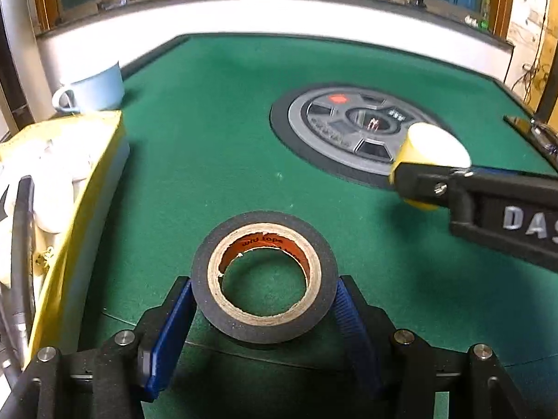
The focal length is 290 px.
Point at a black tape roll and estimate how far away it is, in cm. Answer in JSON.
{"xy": [248, 231], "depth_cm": 12.4}
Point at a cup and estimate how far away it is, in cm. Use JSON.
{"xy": [98, 91], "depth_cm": 28.2}
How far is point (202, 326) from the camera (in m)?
0.138
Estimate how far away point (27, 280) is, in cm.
12.0
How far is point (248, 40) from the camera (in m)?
0.561
